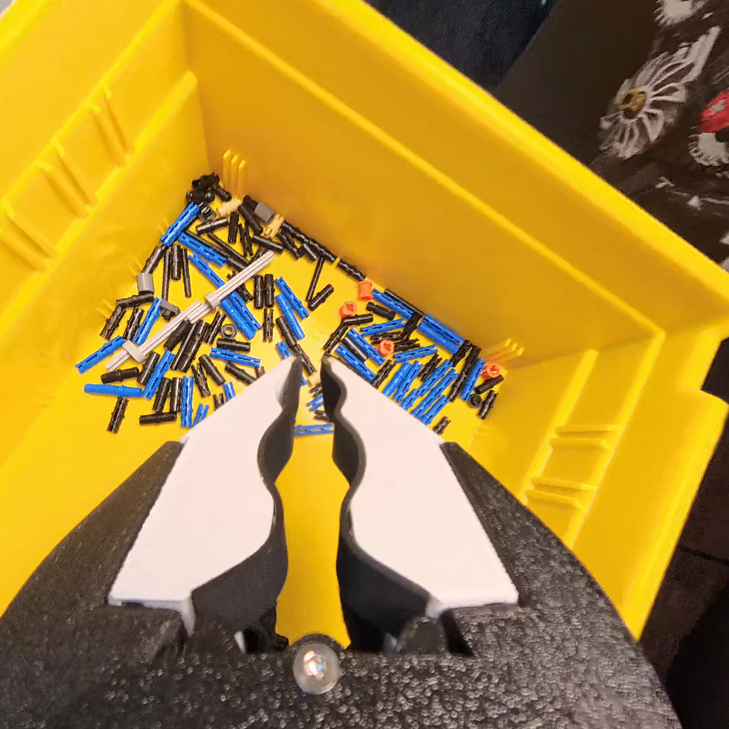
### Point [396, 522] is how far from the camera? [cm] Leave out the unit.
7.5

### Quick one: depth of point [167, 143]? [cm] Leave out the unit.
16.0

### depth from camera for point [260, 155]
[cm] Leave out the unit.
17.8

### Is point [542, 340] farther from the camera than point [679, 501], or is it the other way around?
point [542, 340]

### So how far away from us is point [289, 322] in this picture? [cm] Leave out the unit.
19.6

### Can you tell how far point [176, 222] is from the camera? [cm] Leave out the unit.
18.7

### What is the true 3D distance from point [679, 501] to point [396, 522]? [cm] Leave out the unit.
9.4

